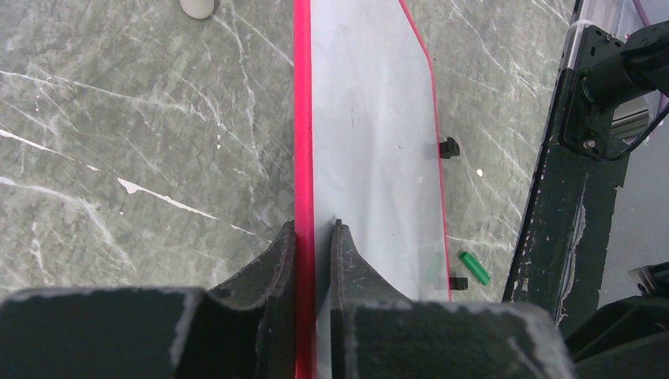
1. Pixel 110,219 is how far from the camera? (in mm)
It's 317 mm away.
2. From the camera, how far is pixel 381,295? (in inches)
Roughly 3.1 in from the viewpoint.
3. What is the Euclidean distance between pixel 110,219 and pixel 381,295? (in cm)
That's roughly 32.5 cm.
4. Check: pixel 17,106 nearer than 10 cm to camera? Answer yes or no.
no
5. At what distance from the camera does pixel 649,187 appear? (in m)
0.468 m, roughly.
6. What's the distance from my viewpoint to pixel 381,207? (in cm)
About 20.3 cm from the camera.
